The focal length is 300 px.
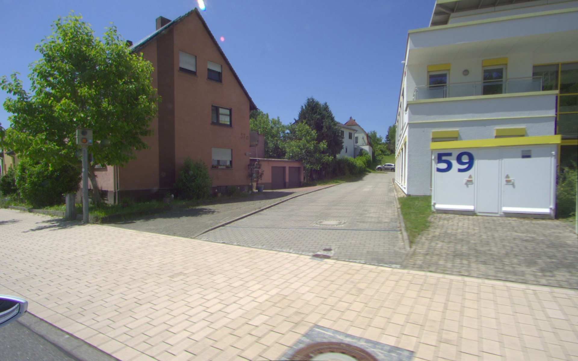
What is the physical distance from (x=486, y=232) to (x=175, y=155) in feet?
51.2

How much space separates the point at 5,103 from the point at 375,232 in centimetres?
1341

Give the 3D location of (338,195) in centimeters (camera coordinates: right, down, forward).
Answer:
(274, 54, 1644)

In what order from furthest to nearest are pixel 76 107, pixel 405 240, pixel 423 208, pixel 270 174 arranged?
pixel 270 174 → pixel 76 107 → pixel 423 208 → pixel 405 240

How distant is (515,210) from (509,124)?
6.48 metres

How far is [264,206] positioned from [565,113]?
49.2 ft

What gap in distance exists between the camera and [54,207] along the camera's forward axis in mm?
13896

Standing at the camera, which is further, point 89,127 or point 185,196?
point 185,196

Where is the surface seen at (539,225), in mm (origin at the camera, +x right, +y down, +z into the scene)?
(6005, 920, 7094)

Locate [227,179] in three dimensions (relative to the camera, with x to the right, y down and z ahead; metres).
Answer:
(-4.28, -0.43, 20.31)

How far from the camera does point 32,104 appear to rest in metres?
11.1

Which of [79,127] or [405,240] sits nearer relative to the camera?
[405,240]

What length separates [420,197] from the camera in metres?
13.3

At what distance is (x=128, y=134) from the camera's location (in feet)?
42.8

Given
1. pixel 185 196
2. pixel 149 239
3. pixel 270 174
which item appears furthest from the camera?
pixel 270 174

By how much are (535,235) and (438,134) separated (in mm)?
8028

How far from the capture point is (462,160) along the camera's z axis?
8.65 m

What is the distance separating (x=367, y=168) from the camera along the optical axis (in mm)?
58400

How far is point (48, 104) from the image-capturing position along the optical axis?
11798 mm

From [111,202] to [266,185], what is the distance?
1434cm

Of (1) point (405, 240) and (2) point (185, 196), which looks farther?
(2) point (185, 196)

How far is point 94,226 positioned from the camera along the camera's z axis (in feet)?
32.0

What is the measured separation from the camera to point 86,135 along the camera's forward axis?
34.1 ft
